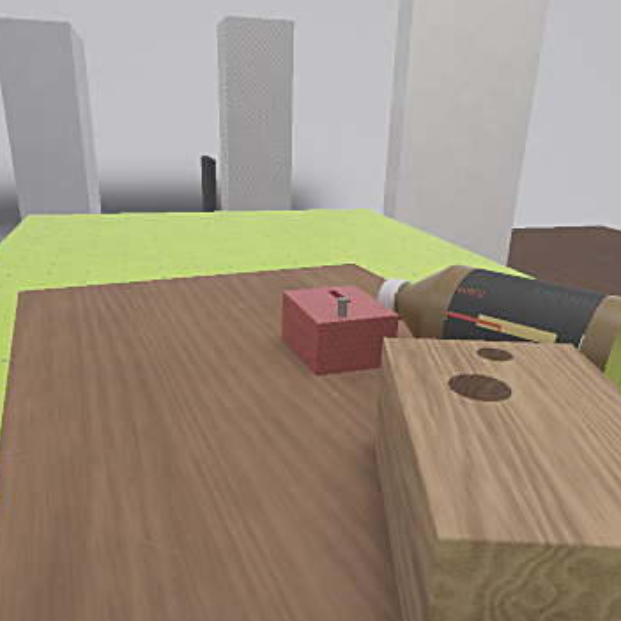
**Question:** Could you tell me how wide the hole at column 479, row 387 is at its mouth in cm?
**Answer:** 2.5 cm

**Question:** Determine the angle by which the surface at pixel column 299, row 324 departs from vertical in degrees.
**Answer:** 0°

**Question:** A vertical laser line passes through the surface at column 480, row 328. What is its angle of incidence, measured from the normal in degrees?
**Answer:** 77°

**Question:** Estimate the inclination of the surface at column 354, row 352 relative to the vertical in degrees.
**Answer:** 0°

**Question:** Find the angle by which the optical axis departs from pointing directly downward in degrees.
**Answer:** 71°

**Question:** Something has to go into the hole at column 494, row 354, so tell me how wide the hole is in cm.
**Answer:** 1.6 cm

